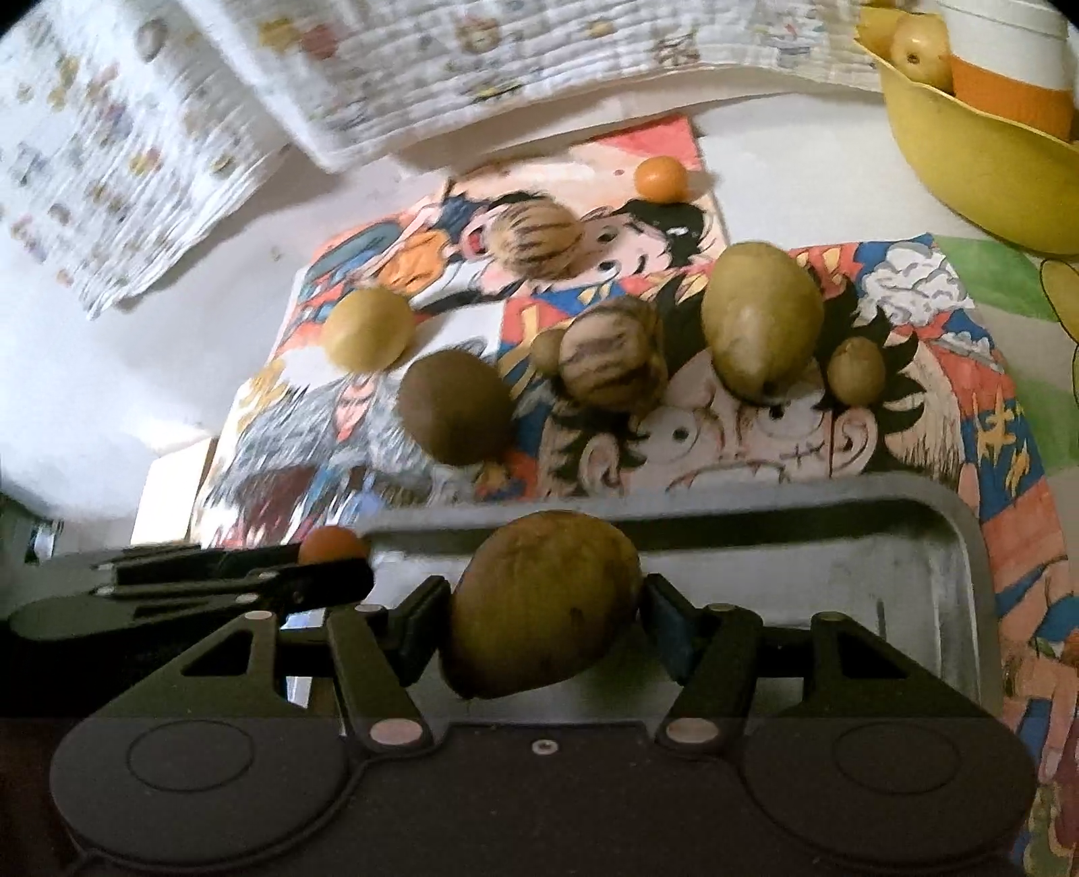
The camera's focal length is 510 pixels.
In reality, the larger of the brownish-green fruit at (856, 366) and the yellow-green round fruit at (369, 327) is the yellow-green round fruit.
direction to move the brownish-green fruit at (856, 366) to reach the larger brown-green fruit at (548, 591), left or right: left
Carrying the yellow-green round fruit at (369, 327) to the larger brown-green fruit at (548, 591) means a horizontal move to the right in the frame.
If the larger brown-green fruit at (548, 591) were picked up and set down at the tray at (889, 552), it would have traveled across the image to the right.
